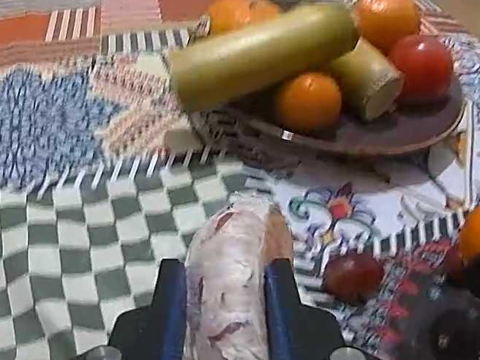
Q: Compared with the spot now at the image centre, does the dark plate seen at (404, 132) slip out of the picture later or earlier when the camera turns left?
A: earlier
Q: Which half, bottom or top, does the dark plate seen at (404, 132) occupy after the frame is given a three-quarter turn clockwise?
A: top
